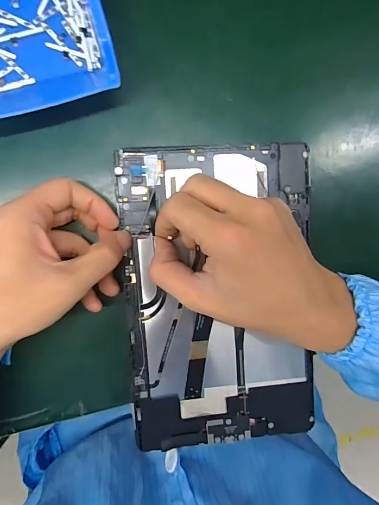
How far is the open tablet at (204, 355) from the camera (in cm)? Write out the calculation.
Edges: (210, 146), (229, 441)
Actual size ≈ 23.7 cm
Size in pixels = √((229 - 210)² + (441 - 146)²) = 296 px
Focal length ≈ 330 px
Depth = focal length × actual size / size in pixels = 330 × 23.7 / 296 = 26.4 cm
